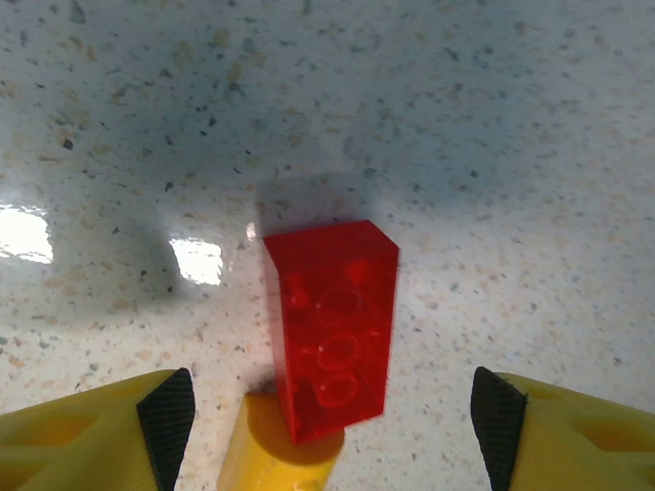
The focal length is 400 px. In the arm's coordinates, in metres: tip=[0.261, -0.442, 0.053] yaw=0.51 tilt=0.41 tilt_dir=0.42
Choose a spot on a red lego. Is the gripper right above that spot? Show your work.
Red lego: pixel (333, 327)
Where the gripper would land: (309, 346)
Gap right in the image: about 0.007 m
Gap up in the image: about 0.005 m
Image right, in the arm's axes = (cos(yaw), sin(yaw)) = (cos(0.51), sin(0.51)) = (0.873, 0.488)
Image up, in the arm's axes = (-sin(yaw), cos(yaw)) = (-0.488, 0.873)
Move = gap right * image right + gap up * image up = 0.007 * (0.873, 0.488) + 0.005 * (-0.488, 0.873) = (0.004, 0.008) m
Target = tip + move = (0.261, -0.442) + (0.004, 0.008) = (0.265, -0.434) m
Distance to move = sqrt(0.004^2 + 0.008^2) = 0.009 m
Lined up (within 0.02 m)? 0.009 < 0.02, so yes
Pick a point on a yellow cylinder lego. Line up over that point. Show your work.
Yellow cylinder lego: pixel (287, 451)
Where the gripper would land: (309, 346)
Gap right in the image: about -0.008 m
Gap up in the image: about -0.038 m
Image right, in the arm's axes = (cos(yaw), sin(yaw)) = (cos(0.51), sin(0.51)) = (0.873, 0.488)
Image up, in the arm's axes = (-sin(yaw), cos(yaw)) = (-0.488, 0.873)
Move = gap right * image right + gap up * image up = -0.008 * (0.873, 0.488) + (-0.038) * (-0.488, 0.873) = (0.012, -0.037) m
Target = tip + move = (0.261, -0.442) + (0.012, -0.037) = (0.273, -0.479) m
Distance to move = sqrt(0.012^2 + (-0.037)^2) = 0.039 m
Already lined up (within 0.02 m)? 0.039 >= 0.02, so no
